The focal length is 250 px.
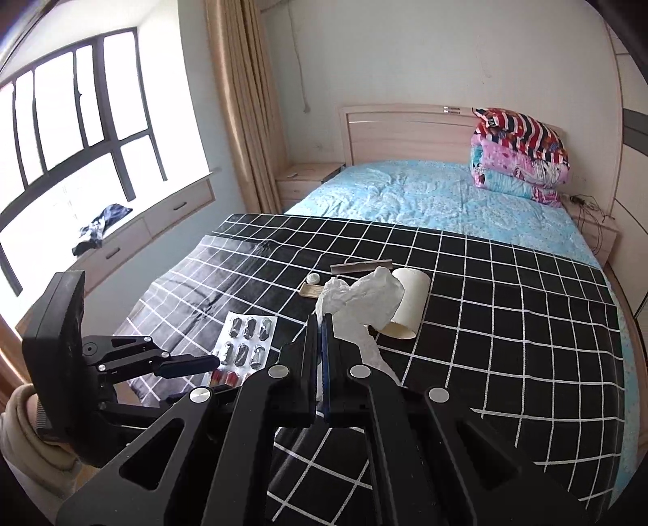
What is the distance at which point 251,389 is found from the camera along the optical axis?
0.222 ft

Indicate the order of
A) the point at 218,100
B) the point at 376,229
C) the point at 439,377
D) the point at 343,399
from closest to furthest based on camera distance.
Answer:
the point at 343,399
the point at 439,377
the point at 376,229
the point at 218,100

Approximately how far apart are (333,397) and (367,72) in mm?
2091

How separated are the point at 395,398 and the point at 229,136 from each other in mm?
1929

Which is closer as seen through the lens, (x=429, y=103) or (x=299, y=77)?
(x=429, y=103)

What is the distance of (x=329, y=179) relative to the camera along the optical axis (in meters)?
1.855

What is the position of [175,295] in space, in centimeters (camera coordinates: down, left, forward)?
(5.9, 28.2, 41.4)

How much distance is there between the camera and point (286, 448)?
194 mm

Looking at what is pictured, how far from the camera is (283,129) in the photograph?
2052mm

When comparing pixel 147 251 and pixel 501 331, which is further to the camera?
pixel 147 251

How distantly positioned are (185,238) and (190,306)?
1.320 m

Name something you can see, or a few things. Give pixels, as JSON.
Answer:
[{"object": "blister pack", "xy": [247, 340]}, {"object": "window bench", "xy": [122, 239]}]

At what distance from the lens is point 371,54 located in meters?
1.364

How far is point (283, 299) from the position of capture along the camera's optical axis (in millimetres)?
368

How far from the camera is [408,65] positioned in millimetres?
1304

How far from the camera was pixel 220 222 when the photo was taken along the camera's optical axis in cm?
173.2

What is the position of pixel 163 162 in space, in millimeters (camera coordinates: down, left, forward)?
(-922, 1449, 1769)

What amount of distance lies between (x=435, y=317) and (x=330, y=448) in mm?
201
